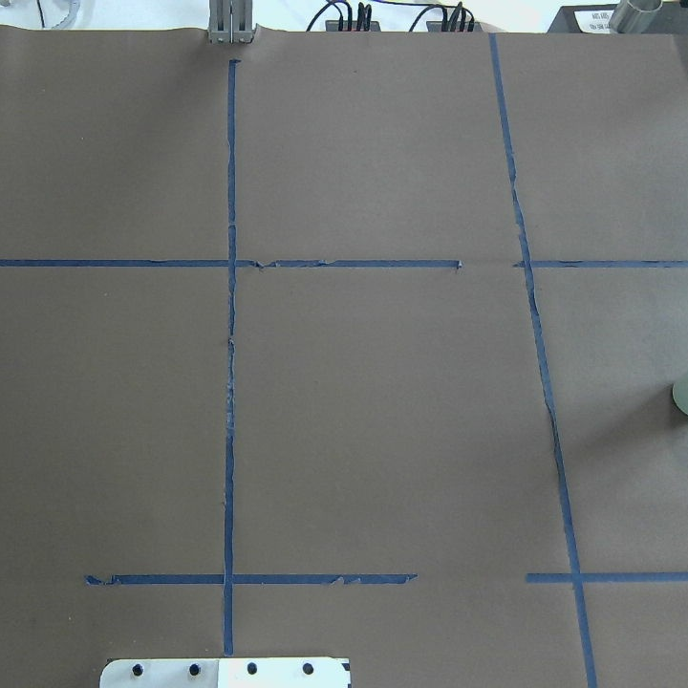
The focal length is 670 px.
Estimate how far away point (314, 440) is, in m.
0.814
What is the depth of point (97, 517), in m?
0.781
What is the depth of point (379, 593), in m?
0.754
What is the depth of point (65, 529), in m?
0.773
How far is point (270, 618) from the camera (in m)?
0.741
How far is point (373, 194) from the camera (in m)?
0.937
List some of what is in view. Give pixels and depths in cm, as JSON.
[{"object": "aluminium frame post", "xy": [229, 21], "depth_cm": 99.2}, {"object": "steel tumbler cup", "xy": [627, 18], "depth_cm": 107.9}]
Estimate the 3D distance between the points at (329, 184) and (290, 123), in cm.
11.8
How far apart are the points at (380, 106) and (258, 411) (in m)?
0.499
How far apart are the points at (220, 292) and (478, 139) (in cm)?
44.6
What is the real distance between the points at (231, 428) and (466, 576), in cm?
31.8
